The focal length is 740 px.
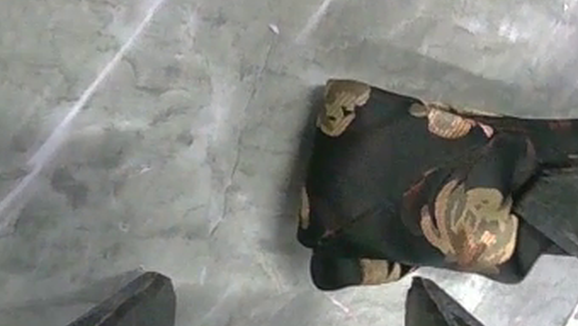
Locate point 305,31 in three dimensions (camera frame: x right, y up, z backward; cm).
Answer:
(0.4, 2.7, -15.5)

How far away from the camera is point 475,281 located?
211 mm

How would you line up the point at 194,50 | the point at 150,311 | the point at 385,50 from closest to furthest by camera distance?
the point at 150,311 < the point at 194,50 < the point at 385,50

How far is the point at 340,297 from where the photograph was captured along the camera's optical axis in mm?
186

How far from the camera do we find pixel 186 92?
0.478ft

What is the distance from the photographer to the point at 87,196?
143 mm

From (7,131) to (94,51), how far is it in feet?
0.068

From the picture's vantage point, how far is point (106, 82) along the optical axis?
13.7cm

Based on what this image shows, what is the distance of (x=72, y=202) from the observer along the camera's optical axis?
0.141 meters

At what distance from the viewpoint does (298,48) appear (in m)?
0.155

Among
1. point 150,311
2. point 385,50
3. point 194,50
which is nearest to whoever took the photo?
point 150,311

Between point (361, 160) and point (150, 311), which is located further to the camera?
point (361, 160)

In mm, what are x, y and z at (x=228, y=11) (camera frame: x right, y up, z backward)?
(-12, 29, -144)

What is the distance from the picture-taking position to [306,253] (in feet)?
0.574

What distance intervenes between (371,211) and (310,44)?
37 millimetres

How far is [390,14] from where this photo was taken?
16.4cm

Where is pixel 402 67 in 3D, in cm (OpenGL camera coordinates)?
(2.6, 2.2, -17.0)

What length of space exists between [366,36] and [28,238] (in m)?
0.082

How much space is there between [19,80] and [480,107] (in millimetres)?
112

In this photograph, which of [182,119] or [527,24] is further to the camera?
[527,24]

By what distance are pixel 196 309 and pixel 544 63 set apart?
11.1 centimetres
